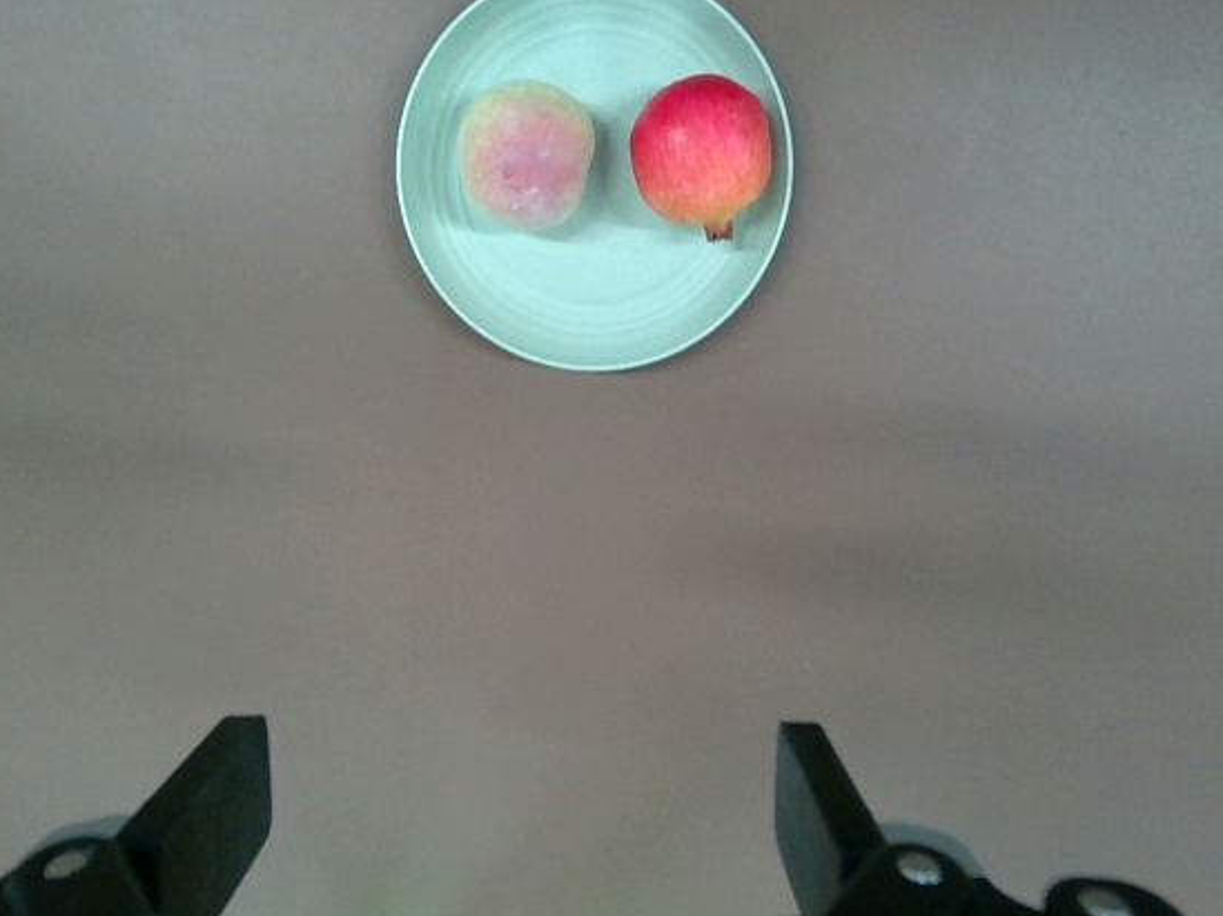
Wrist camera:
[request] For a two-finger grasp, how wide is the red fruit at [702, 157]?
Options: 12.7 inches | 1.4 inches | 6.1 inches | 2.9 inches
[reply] 2.9 inches
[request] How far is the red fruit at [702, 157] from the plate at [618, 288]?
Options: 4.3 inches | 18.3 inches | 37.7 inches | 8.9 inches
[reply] 4.3 inches
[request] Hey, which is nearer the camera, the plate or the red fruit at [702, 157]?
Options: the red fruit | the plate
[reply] the red fruit
